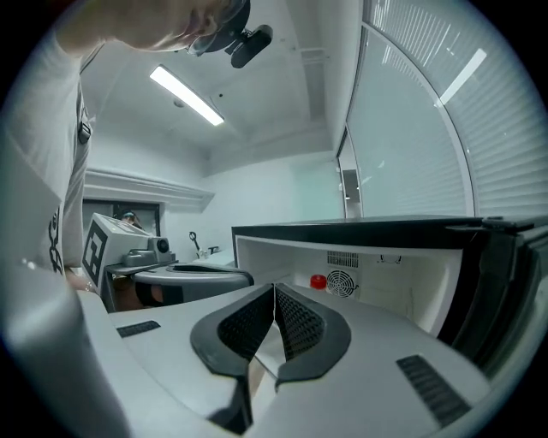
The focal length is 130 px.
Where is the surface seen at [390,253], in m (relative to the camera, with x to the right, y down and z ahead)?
(0.095, 0.029, 0.085)

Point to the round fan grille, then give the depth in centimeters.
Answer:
(342, 281), 30.0 centimeters

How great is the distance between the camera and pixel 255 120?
2202 mm

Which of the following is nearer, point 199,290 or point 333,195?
point 199,290

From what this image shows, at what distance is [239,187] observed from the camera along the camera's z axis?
8.320 ft

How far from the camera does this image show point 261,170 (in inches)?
95.16

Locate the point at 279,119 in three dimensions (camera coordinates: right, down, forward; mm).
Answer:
(82, -2024, 2254)

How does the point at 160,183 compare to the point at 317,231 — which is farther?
the point at 160,183

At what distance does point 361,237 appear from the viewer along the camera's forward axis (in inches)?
4.09

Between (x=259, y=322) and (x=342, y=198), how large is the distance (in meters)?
2.266

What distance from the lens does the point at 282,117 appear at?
7.270 ft

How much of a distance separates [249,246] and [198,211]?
2988 mm

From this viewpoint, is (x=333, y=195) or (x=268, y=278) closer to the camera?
(x=268, y=278)

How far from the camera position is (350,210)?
6.284 ft

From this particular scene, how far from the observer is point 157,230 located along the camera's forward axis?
1.973 metres

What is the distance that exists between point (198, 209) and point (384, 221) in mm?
3292

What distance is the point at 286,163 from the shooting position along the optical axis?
7.510 feet

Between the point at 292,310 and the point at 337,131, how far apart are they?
7.065 feet
